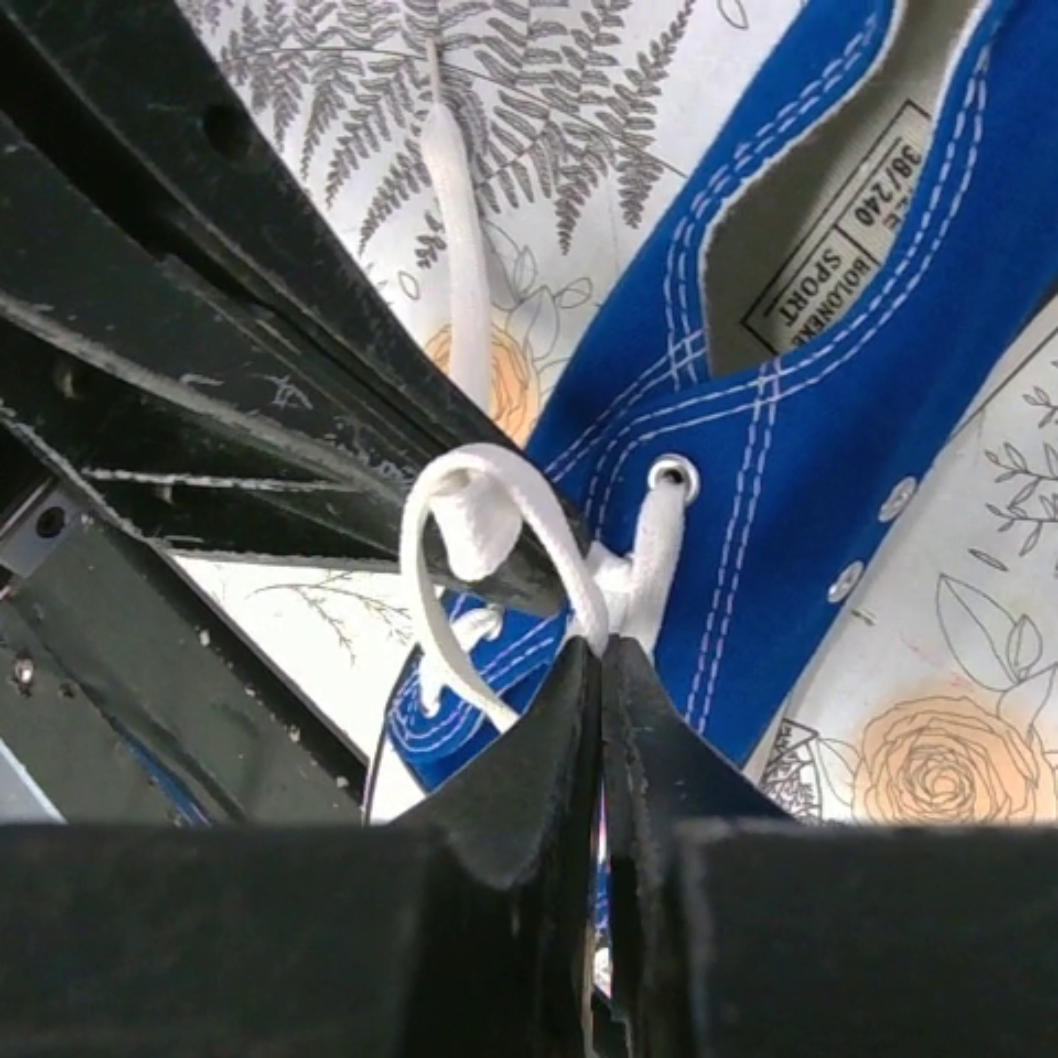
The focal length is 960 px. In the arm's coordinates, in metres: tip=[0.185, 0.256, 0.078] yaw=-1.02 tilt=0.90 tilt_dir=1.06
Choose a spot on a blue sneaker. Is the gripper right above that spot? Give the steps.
Blue sneaker: at (913, 199)
Going straight down, the gripper lands at: (779, 586)
Gap right in the picture ≈ 0.043 m
Gap up in the picture ≈ 0.065 m
Picture right, in the arm's axes = (cos(yaw), sin(yaw)) = (cos(-1.02), sin(-1.02)) = (0.523, -0.852)
Picture up, in the arm's axes = (-sin(yaw), cos(yaw)) = (0.852, 0.523)
Move = gap right * picture right + gap up * picture up = 0.043 * (0.523, -0.852) + 0.065 * (0.852, 0.523) = (0.078, -0.003) m
Target = tip + move = (0.185, 0.256) + (0.078, -0.003) = (0.263, 0.253) m
Length of the move = sqrt(0.078^2 + (-0.003)^2) = 0.078 m
Lined up (within 0.02 m)? 0.078 >= 0.02, so no
